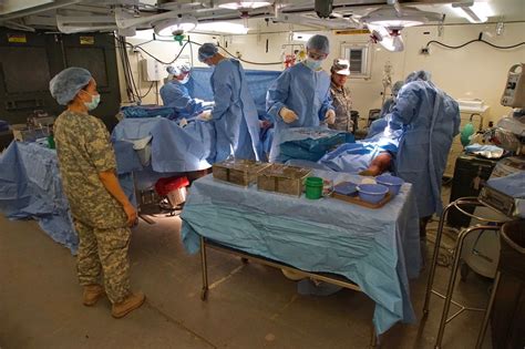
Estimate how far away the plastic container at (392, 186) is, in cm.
170.6
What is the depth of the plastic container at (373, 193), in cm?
158.3
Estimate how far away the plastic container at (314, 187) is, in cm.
167.2
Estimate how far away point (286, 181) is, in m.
1.75
